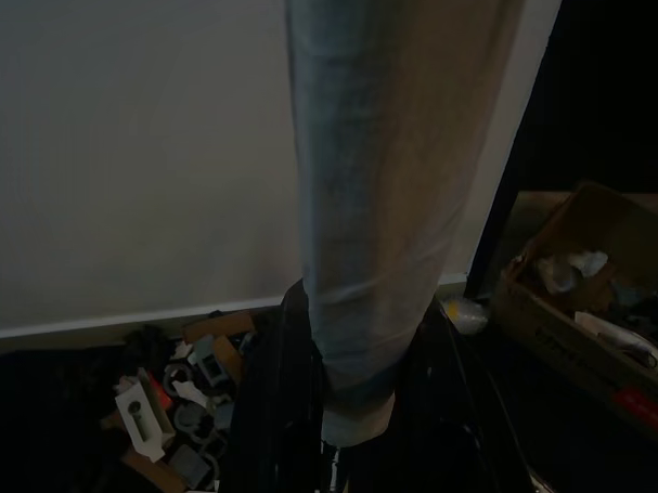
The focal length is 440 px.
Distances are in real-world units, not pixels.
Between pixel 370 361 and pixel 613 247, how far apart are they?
1.13 metres

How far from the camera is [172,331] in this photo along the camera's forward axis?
1025 mm

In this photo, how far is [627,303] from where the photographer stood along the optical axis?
3.185 ft

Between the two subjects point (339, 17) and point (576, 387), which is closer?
point (339, 17)

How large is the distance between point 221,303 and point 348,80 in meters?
0.98

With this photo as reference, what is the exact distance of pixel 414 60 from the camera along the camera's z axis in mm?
71

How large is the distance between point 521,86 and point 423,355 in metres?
0.75

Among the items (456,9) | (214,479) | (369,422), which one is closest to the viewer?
(456,9)

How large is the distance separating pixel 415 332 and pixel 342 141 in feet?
0.12

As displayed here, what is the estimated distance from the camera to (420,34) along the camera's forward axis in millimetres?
67

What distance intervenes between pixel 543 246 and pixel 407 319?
3.569ft

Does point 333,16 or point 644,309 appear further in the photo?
point 644,309

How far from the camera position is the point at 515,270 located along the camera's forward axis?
922 mm

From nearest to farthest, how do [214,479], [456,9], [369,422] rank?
[456,9]
[369,422]
[214,479]

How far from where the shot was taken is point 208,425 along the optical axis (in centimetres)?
92.6

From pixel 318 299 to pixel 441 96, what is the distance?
4.1 cm

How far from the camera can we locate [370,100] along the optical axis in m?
0.07

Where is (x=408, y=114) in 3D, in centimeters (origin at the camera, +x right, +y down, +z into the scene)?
(1.4, -2.3, 7.7)

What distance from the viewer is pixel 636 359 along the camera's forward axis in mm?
854

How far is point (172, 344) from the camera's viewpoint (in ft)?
3.38

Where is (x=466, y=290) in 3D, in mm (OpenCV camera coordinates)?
(314, 101, 1002)

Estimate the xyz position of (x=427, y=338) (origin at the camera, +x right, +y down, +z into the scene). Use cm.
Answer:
(1.6, 1.5, 6.9)

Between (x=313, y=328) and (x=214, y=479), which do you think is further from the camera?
(x=214, y=479)
